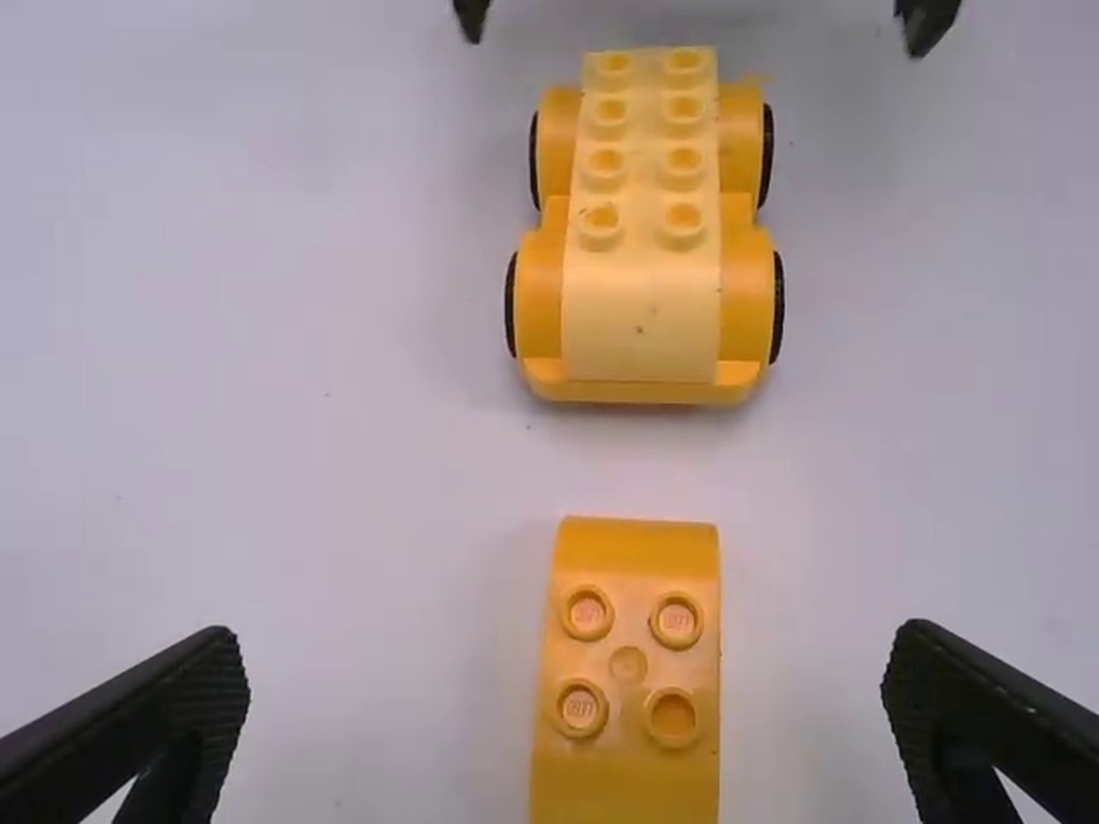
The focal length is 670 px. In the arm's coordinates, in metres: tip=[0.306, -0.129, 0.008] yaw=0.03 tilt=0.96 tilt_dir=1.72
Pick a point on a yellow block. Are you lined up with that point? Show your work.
Yellow block: pixel (627, 730)
Spot straight below the gripper: (588, 679)
Offset right in the picture ≈ 0.006 m
Offset up in the picture ≈ -0.007 m
Picture right, in the arm's axes = (cos(yaw), sin(yaw)) = (cos(0.03), sin(0.03)) = (1.000, 0.030)
Picture up, in the arm's axes = (-sin(yaw), cos(yaw)) = (-0.030, 1.000)
Move = offset right × picture right + offset up × picture up = 0.006 × (1.000, 0.030) + (-0.007) × (-0.030, 1.000) = (0.006, -0.007) m
Target = tip + move = (0.306, -0.129) + (0.006, -0.007) = (0.312, -0.136) m
Distance to move = √(0.006² + (-0.007)²) = 0.009 m
Lined up (within 0.02 m)? 0.009 < 0.02, so yes
